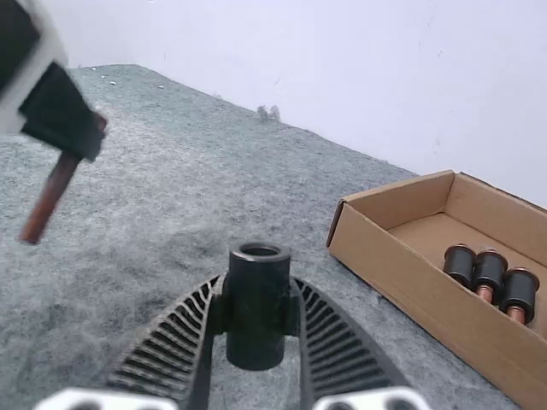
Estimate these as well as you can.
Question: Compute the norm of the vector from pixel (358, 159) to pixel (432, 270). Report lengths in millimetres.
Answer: 243 millimetres.

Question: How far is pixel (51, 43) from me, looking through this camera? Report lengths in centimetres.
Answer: 13 centimetres.

